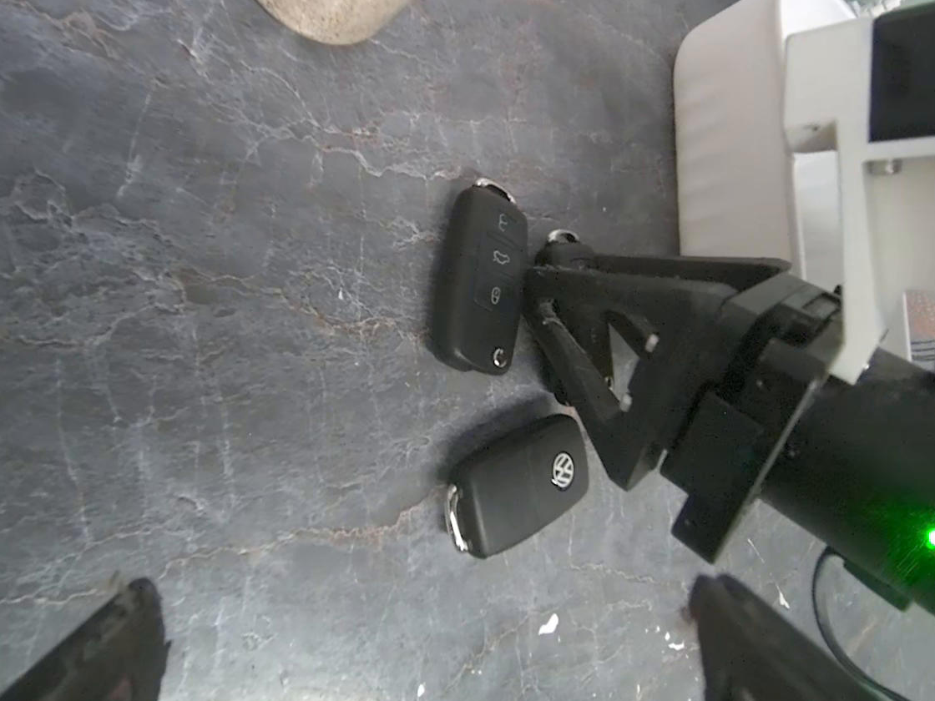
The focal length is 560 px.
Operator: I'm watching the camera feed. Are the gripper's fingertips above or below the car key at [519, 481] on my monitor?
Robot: Below.
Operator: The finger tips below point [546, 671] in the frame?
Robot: No.
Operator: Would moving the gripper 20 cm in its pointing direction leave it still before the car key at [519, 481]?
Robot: No.
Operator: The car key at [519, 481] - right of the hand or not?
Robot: Yes.
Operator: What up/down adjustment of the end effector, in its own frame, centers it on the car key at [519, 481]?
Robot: Down: 6.1 cm.
